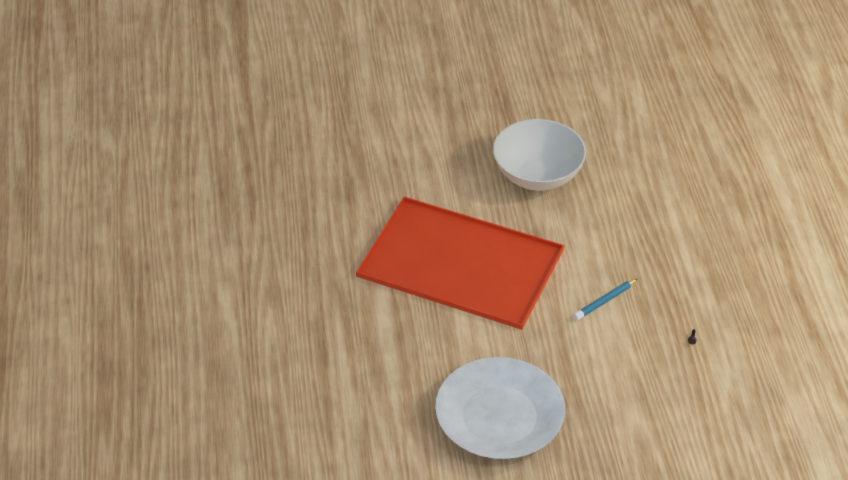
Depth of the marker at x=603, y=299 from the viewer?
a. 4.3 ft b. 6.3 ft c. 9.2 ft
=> c
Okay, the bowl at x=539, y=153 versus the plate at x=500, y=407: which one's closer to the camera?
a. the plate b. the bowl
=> a
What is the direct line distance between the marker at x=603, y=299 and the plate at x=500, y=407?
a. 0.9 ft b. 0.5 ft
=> a
